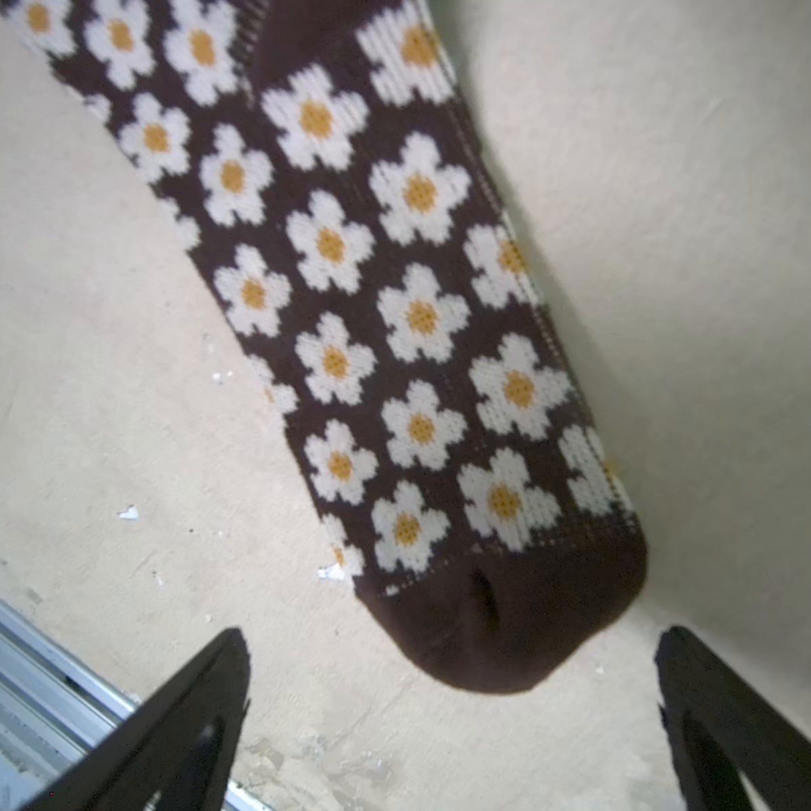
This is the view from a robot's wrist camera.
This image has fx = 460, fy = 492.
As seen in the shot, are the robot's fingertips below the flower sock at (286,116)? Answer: Yes.
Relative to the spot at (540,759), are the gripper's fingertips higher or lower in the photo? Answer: Higher.
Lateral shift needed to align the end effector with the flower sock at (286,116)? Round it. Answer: 0.04 m left.
